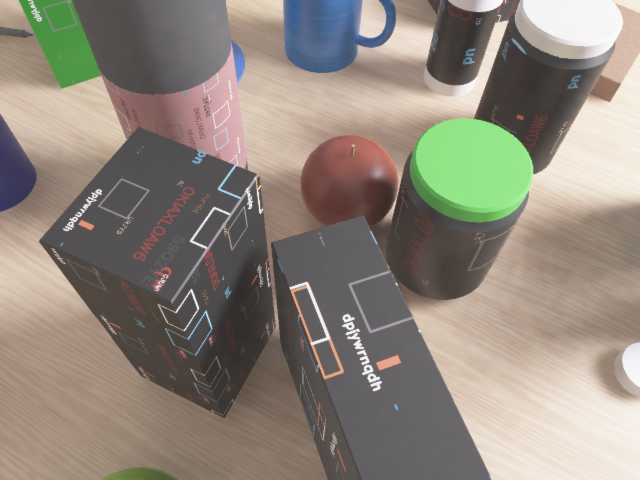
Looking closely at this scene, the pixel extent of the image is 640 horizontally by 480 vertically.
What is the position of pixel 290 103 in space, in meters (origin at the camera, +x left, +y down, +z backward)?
(0.029, -0.135, -0.564)

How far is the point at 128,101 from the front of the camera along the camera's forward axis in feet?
1.19

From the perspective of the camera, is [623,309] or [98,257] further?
[623,309]

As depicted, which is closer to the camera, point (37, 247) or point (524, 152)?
point (524, 152)

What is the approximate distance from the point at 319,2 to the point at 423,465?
0.42 m

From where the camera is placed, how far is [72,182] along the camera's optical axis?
19.97 inches

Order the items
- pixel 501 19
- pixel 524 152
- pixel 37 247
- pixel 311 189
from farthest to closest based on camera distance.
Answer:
pixel 501 19 → pixel 37 247 → pixel 311 189 → pixel 524 152

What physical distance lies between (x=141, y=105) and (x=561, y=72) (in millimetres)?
295

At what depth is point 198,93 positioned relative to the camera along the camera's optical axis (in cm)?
36.2

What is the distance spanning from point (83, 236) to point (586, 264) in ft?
1.29

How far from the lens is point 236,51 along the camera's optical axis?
1.957 ft

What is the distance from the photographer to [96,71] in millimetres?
571

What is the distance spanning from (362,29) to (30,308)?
434 mm

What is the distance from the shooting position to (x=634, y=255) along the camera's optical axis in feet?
1.58

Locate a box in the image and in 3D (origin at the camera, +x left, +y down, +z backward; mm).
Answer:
(173, 265), at (64, 11, -251)

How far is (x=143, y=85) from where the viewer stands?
1.134ft

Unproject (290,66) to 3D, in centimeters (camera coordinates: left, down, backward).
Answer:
(3.1, -18.0, -59.2)

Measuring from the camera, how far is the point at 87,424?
1.304ft
